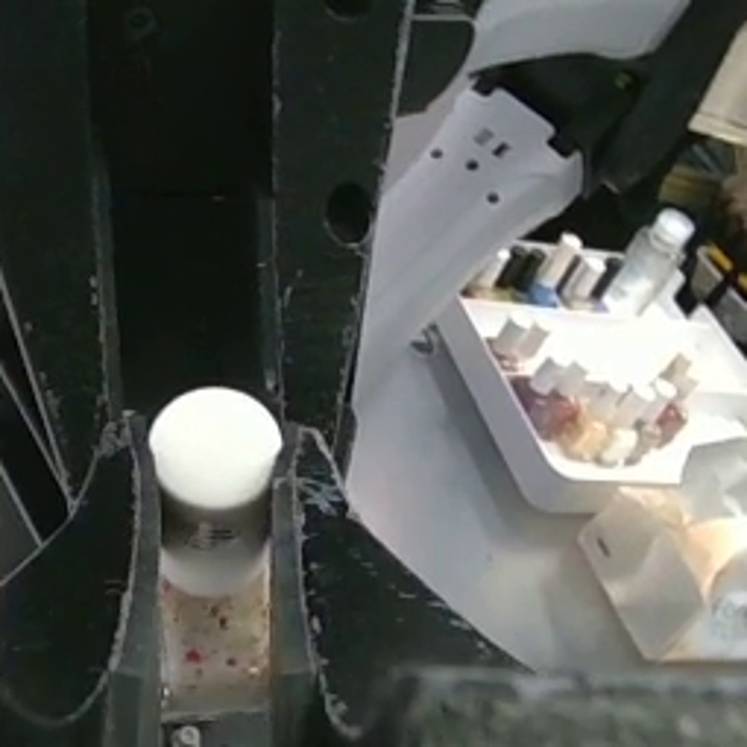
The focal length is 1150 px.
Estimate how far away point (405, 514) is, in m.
0.73
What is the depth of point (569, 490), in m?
0.76
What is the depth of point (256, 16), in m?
0.18
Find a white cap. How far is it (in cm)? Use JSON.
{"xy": [215, 440], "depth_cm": 13.4}
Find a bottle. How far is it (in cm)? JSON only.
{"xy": [651, 265], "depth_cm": 92.2}
